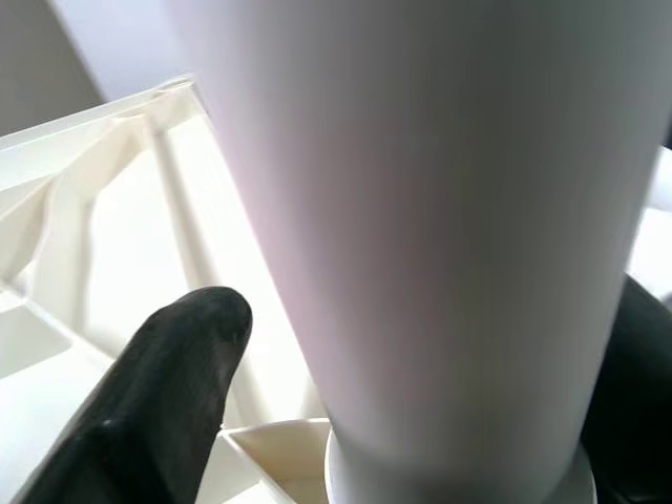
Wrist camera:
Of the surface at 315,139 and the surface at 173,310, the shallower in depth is the surface at 315,139.
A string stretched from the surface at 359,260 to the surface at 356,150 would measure 12 millimetres.
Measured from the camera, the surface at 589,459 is 62 millimetres away.
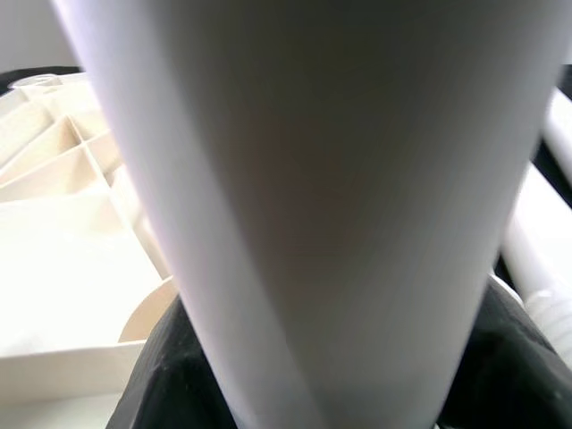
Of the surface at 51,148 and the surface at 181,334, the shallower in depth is the surface at 181,334.
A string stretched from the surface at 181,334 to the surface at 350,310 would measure 31 millimetres.
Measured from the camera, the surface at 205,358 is 63 millimetres away.
